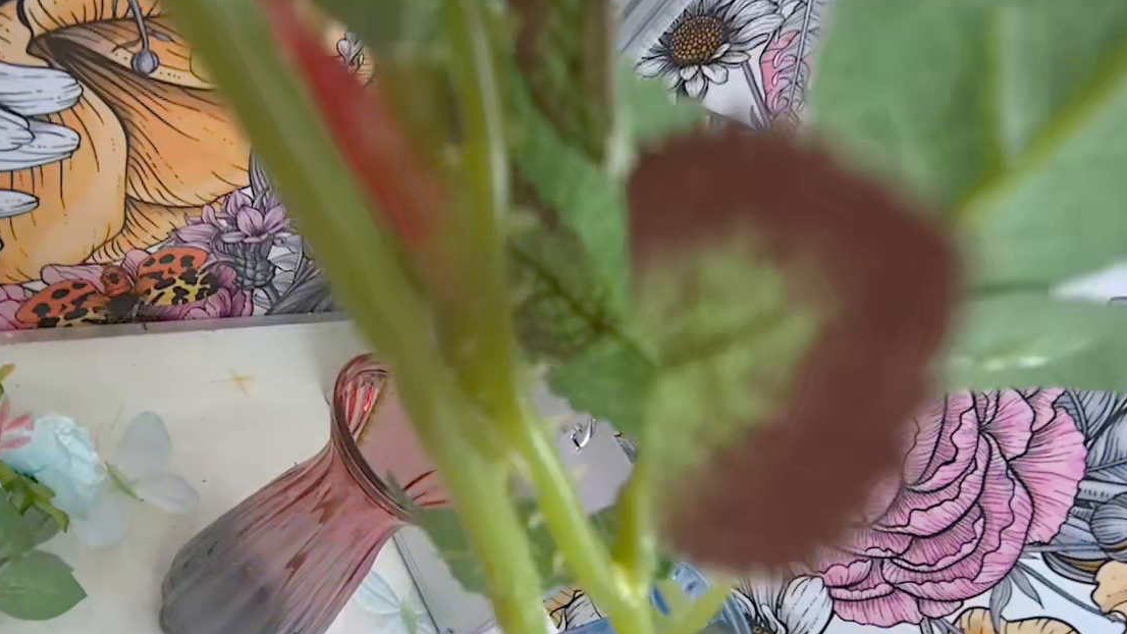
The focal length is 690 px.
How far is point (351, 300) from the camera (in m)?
0.083
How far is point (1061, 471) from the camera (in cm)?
53.3
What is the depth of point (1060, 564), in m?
0.541
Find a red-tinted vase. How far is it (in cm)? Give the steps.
Pixel: (280, 573)
Edge pixels: (255, 490), (358, 588)
Apparent size = √((358 - 255)² + (588 - 490)²) = 142 px
Real size ≈ 8.0 cm
Depth = focal length · real size / apparent size = 690 · 8.0 / 142 = 38.9 cm
